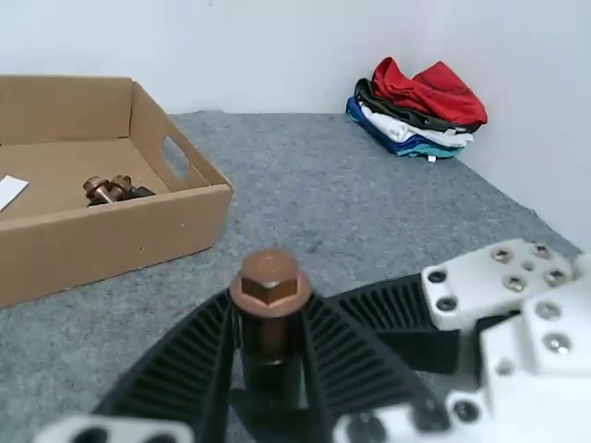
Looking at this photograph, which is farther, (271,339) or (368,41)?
(368,41)

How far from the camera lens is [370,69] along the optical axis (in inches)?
28.20

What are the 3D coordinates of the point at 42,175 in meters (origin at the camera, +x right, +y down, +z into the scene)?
(-0.218, -0.040, 0.363)

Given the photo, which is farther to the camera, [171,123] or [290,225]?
[290,225]

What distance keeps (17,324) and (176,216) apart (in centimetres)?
11.9

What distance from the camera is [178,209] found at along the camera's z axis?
302 millimetres

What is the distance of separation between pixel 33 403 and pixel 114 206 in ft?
0.392

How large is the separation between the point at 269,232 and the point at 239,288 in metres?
0.295

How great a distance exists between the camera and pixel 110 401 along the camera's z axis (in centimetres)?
7.8

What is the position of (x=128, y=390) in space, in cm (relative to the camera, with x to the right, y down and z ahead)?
(-3.2, 3.3, 8.2)

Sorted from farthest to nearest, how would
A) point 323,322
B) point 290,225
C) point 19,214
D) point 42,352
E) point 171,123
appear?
point 290,225
point 171,123
point 19,214
point 42,352
point 323,322

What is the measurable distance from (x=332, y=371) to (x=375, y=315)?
0.049 meters

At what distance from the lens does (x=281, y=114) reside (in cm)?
63.9

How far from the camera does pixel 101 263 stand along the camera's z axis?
291 millimetres

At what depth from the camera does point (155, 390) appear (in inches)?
3.30

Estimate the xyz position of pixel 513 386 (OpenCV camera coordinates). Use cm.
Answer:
(4.7, 3.5, 9.0)

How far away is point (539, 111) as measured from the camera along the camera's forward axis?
62.8 cm

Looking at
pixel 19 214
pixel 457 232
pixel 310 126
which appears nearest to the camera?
pixel 19 214

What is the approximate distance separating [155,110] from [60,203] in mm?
122

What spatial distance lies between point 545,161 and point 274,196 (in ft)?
1.444

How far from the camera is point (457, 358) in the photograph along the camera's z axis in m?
0.120

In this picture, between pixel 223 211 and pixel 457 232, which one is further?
pixel 457 232

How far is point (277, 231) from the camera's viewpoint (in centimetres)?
41.2
